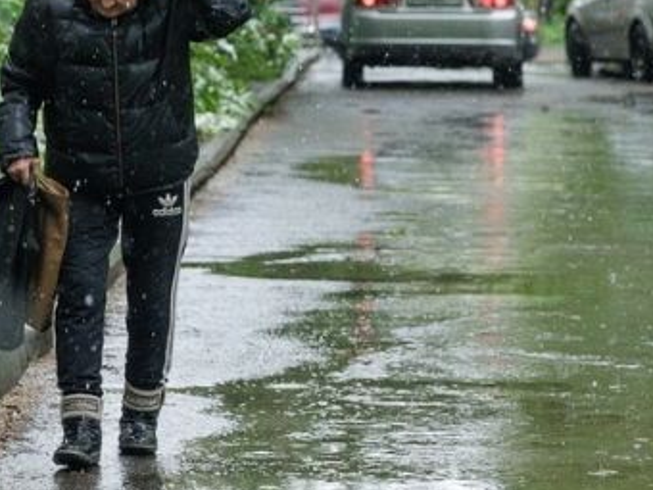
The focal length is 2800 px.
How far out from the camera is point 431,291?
43.0 ft

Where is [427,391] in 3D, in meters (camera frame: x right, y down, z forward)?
(0.36, 0.52, 10.03)

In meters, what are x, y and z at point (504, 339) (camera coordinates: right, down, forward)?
(0.72, 0.38, 11.41)

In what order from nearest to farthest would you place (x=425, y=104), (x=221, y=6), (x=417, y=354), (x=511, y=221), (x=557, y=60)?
1. (x=221, y=6)
2. (x=417, y=354)
3. (x=511, y=221)
4. (x=425, y=104)
5. (x=557, y=60)

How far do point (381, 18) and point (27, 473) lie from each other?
23978mm

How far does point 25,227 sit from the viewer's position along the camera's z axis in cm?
850

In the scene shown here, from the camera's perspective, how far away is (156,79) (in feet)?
27.8

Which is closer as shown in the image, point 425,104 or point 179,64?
point 179,64

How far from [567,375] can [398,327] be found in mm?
1527

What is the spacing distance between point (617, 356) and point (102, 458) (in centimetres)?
290

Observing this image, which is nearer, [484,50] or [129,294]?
[129,294]

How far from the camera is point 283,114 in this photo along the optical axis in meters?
27.8

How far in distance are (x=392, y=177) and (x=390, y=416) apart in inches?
416

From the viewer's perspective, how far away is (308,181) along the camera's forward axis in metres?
19.6

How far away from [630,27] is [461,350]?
23.5 metres

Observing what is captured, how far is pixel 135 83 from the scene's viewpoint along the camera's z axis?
8451mm

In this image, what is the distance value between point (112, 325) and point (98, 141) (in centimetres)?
345

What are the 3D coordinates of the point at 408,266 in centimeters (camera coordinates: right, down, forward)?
(41, 11, 1423)

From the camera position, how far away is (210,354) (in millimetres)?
10962

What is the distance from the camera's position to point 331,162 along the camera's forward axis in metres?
21.5

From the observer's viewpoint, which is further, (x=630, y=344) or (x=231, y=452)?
(x=630, y=344)

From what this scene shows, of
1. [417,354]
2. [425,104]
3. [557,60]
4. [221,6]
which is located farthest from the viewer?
[557,60]

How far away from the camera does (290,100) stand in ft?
100
